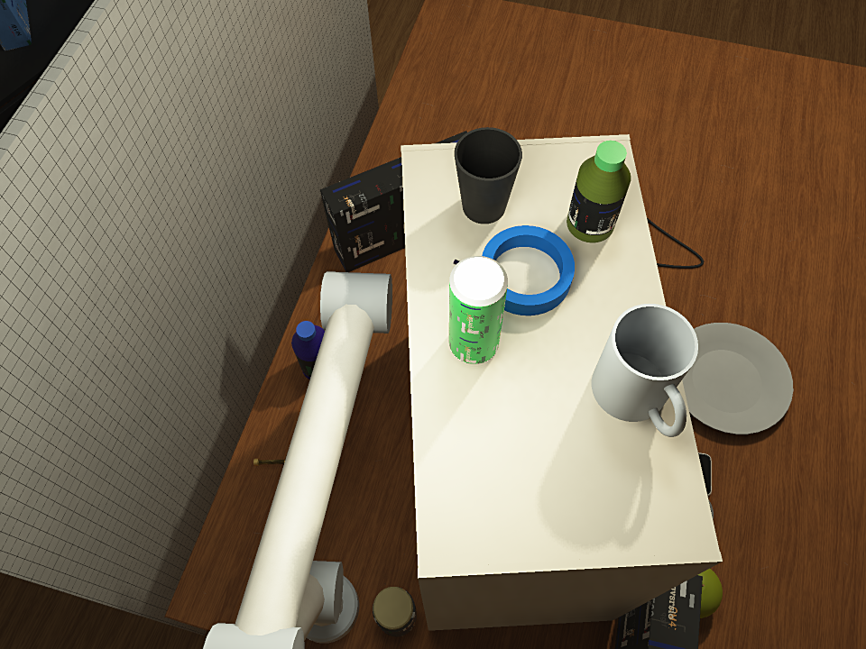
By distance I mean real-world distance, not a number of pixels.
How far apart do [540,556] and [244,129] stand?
1.016m

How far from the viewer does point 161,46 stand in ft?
3.531

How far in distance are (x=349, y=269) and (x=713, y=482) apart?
0.743 metres

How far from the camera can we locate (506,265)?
84.0 centimetres

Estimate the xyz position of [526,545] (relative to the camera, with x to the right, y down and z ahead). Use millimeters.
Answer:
(87, 206, 700)

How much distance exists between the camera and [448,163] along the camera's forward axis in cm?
90.7

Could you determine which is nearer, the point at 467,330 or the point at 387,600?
the point at 467,330

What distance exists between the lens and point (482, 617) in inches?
39.64

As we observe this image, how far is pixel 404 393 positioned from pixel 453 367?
0.542 m

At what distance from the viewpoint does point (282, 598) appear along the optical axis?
744 millimetres

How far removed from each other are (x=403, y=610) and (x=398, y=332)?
1.642 feet

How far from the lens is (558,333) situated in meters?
0.800

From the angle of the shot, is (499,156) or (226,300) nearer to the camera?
(499,156)

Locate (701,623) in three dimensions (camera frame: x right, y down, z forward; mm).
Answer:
(406, 453, 1139)

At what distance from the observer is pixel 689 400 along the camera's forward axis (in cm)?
128.6

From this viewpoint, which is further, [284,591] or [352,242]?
[352,242]

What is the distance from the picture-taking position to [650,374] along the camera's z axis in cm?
77.3
